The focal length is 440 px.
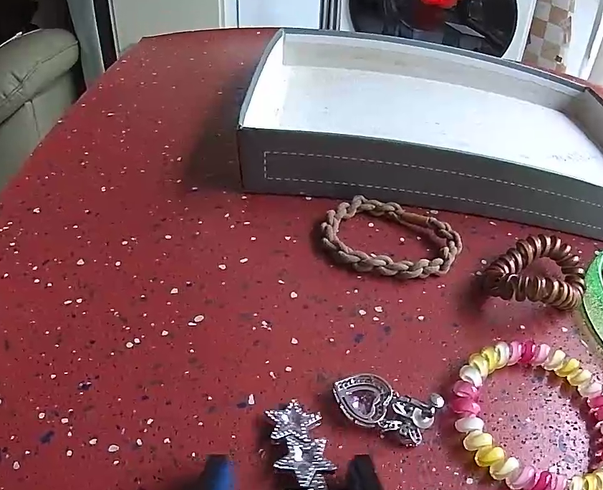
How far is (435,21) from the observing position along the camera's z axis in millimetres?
1157

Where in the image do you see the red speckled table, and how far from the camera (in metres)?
[86, 309], 0.166 metres

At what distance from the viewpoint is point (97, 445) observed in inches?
4.82

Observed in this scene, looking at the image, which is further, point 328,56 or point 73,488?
point 328,56

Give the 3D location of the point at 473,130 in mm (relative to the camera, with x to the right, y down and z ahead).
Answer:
(119, -86, 290)

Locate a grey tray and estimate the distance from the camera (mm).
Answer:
(465, 180), 205 mm

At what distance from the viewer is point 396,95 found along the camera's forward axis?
326 mm

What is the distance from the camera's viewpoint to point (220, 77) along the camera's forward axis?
0.358 m

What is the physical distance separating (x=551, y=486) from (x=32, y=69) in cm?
96.1

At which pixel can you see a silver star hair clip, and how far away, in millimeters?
(306, 481), 114 millimeters

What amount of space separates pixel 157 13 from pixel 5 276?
3.058ft

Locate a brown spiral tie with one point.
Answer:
(533, 274)

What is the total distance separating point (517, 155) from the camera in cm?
27.0

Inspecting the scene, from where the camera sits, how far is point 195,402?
13.6 cm

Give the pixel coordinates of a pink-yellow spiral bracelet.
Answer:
[537, 420]

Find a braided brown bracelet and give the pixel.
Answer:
(390, 241)

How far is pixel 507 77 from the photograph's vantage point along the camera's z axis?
358mm

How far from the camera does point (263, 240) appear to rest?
19.6cm

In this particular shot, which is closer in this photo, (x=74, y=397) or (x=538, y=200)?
(x=74, y=397)

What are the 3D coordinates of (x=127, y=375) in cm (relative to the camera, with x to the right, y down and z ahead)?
(-6.2, 4.4, 14.3)

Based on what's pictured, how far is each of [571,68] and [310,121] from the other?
145.9 centimetres

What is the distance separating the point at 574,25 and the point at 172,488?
167.9 cm

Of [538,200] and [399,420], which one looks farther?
[538,200]
